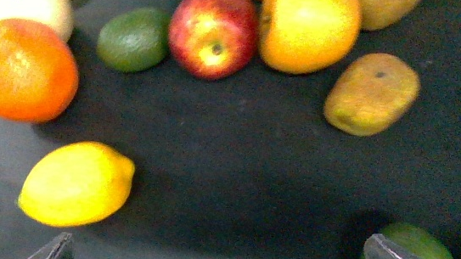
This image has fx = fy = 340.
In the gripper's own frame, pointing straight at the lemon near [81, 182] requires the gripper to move down.
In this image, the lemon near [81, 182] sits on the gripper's left.
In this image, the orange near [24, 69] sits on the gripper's left.
